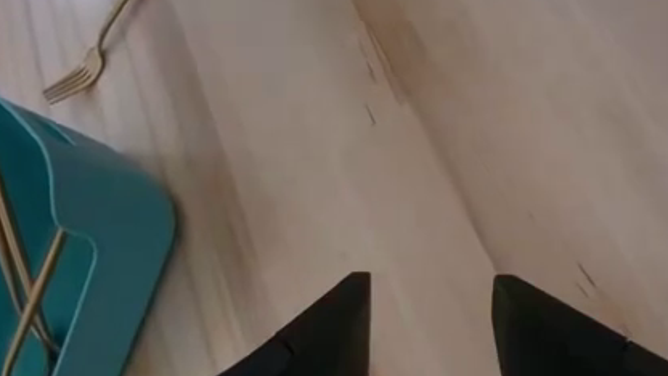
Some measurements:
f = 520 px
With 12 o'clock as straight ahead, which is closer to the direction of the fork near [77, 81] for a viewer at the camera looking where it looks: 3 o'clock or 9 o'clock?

9 o'clock.

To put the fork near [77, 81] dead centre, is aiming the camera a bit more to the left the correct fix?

Yes.

